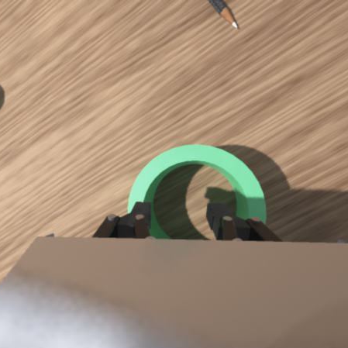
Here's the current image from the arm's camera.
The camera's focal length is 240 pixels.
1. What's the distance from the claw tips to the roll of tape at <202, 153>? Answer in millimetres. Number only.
45
